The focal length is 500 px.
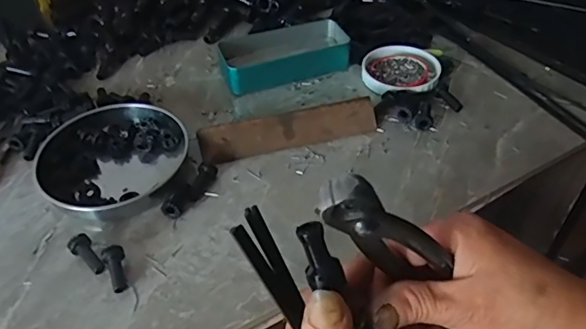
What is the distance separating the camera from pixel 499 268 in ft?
0.820

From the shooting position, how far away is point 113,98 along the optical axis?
0.575 m

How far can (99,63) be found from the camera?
25.44 inches

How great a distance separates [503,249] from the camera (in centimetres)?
25.6

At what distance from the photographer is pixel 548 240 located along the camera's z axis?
0.956m

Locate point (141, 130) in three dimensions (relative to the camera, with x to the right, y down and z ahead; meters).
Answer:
(-0.158, -0.036, 0.524)

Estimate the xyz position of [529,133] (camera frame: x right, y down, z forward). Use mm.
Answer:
(250, -33, 529)

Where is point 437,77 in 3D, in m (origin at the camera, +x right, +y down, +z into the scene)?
(0.173, -0.105, 0.602)

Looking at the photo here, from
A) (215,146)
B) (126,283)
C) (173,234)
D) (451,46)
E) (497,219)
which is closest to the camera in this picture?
(126,283)

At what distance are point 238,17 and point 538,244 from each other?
27.78 inches

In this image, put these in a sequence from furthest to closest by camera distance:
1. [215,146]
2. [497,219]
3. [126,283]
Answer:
[497,219] > [215,146] > [126,283]

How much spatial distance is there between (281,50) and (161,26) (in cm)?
17.2

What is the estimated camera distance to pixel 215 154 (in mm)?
501

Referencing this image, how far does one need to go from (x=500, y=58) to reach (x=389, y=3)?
0.585 feet

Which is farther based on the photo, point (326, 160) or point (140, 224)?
point (326, 160)

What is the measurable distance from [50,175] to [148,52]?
0.252 metres

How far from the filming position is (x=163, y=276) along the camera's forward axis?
1.341 feet

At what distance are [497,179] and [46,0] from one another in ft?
2.271

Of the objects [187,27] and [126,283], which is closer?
[126,283]

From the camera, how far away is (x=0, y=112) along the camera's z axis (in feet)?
1.881

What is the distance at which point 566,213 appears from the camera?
90.5 centimetres

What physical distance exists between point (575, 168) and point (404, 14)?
411mm

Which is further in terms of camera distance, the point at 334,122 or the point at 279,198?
the point at 334,122
